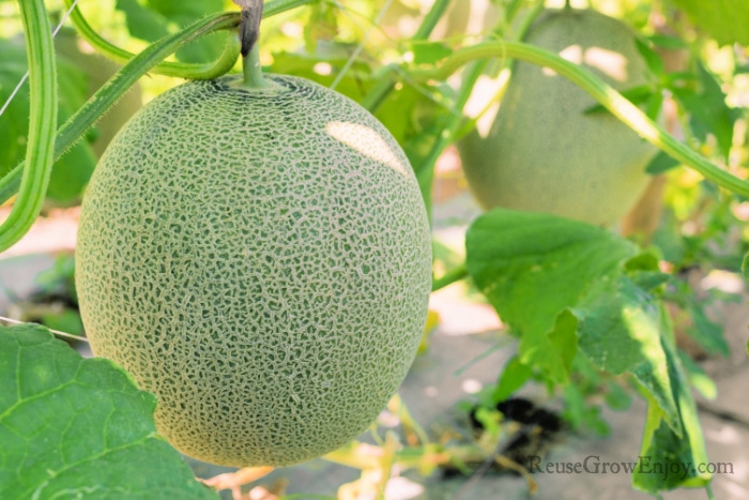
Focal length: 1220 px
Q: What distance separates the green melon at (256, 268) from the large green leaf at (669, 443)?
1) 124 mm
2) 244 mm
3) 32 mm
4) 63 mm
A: 2)
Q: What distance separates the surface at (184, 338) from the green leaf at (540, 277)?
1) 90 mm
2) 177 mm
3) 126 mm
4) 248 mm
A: 4)
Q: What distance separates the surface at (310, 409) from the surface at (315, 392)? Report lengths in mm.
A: 9 mm
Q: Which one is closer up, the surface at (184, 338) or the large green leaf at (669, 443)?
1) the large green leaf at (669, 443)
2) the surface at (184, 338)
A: 2)
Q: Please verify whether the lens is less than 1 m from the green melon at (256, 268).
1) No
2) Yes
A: 2)
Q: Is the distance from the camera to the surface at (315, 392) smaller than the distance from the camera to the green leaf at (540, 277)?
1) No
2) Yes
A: 2)
